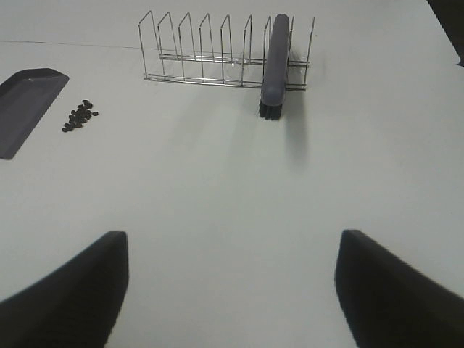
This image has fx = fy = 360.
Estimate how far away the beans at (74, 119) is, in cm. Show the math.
True size: about 6.4 cm
Opposite edges: (62, 129), (92, 106)
Size in pixels = sqrt((92 - 62)^2 + (129 - 106)^2) = 38 px
Distance = focal length * true size / size in pixels = 360 * 6.4 / 38 = 60.6 cm
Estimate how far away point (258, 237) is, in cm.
42.5
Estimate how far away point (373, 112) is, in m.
0.59
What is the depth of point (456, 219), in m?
0.44
